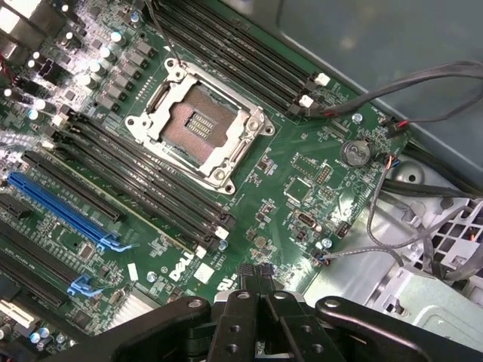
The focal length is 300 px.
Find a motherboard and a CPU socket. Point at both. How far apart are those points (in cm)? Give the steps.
Motherboard: pixel (167, 164), depth ~ 22.7 cm
CPU socket: pixel (197, 124), depth ~ 23.4 cm
Offset across the image ~ 3.9 cm
Depth offset = 23.4 - 22.7 = 0.7 cm
Total distance = sqrt(offset across the image**2 + depth offset**2) = sqrt(3.9**2 + 0.7**2) = 4.0 cm
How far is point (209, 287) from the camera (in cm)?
23.6
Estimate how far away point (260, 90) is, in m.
0.231
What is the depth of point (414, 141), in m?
0.248
